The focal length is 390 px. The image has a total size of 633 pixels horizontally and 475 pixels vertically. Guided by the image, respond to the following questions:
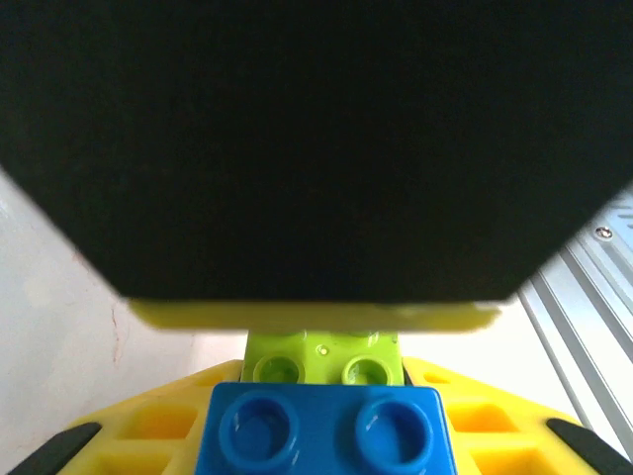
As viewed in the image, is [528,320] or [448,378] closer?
[448,378]

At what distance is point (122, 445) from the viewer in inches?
2.25

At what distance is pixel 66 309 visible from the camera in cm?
20.6

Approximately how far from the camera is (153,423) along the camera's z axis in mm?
69

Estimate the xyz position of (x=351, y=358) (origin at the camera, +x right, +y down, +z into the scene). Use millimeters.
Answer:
(7, 23, 74)

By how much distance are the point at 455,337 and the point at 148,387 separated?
154 millimetres

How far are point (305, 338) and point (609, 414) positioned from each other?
0.180 meters

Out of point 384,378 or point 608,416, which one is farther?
point 608,416

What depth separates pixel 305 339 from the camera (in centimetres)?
7.8

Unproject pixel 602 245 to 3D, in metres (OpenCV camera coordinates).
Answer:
(0.193, 0.006, 0.259)

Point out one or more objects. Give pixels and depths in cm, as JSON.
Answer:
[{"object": "lime brick", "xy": [321, 358], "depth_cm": 7.5}, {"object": "blue brick", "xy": [326, 431], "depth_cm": 5.1}]

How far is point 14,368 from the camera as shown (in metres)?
0.181

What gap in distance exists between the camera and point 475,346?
200 mm

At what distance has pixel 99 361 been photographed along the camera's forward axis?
185 mm

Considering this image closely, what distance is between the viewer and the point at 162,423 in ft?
0.233

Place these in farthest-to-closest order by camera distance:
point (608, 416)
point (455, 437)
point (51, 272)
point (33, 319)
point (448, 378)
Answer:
1. point (51, 272)
2. point (33, 319)
3. point (608, 416)
4. point (448, 378)
5. point (455, 437)

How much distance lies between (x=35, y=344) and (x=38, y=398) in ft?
0.099

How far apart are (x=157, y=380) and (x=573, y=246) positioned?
26.5cm
